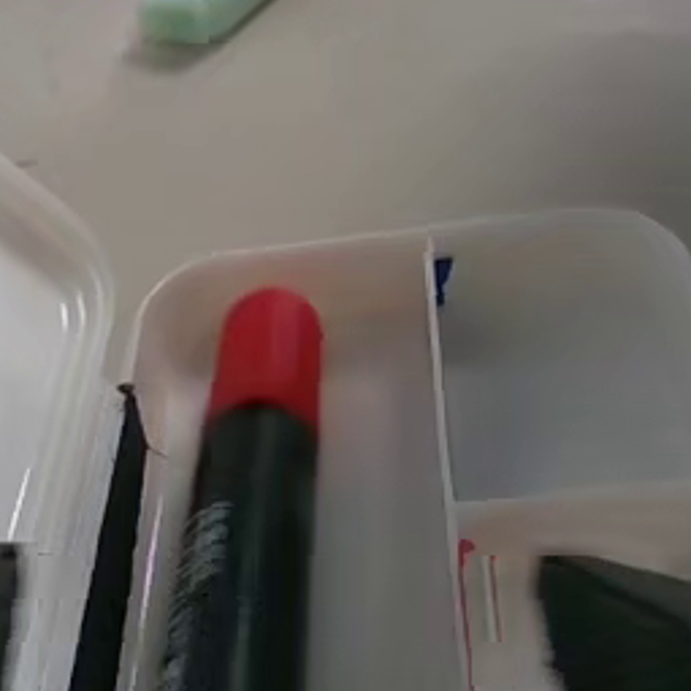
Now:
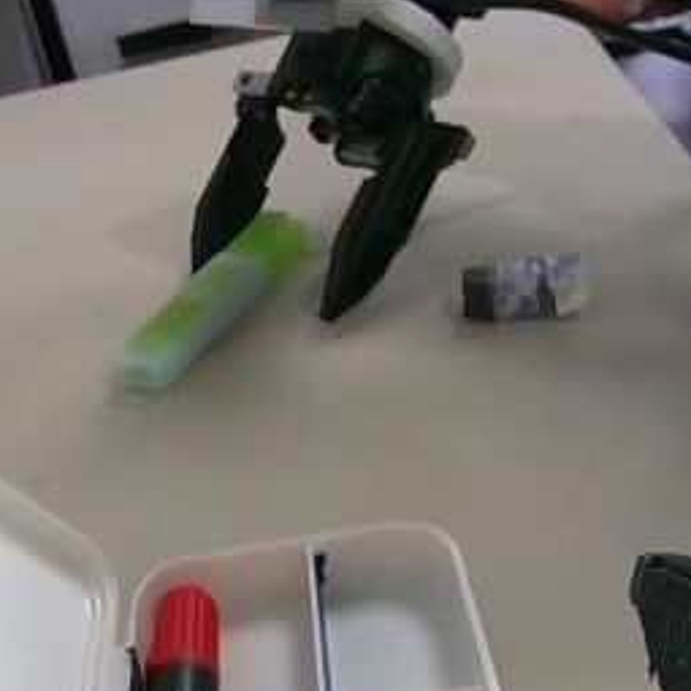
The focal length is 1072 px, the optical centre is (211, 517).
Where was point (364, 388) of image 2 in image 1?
[511, 41]
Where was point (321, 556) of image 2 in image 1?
[444, 262]
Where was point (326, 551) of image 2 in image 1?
[455, 253]
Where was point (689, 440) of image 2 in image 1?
out of view
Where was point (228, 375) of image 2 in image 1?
[308, 25]
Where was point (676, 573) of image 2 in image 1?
on the gripper
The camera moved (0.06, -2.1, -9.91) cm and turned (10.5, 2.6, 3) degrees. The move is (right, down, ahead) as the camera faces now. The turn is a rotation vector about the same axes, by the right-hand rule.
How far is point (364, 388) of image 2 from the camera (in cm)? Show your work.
Same point in image 1: (511, 41)
Lens distortion: too large to triangulate
Depth ≈ 34.8 cm
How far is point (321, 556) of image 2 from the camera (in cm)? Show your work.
Same point in image 1: (444, 262)
Lens distortion: small
With the camera's turn undone = (444, 262) rotated by (-10.5, -2.6, -3) degrees = (380, 454)
Shift in y = 454 - 556 = -102 px
Pixels from centre = 454 - 517 = -63 px
Depth = (focal length × move down - pixels from centre × move ahead) / shift = (1072 × (-2.1) - (-63) × (-9.91)) / (-102) = (-2251.2 - 624.33) / (-102) = -2875.53 / (-102) = 28.2 cm
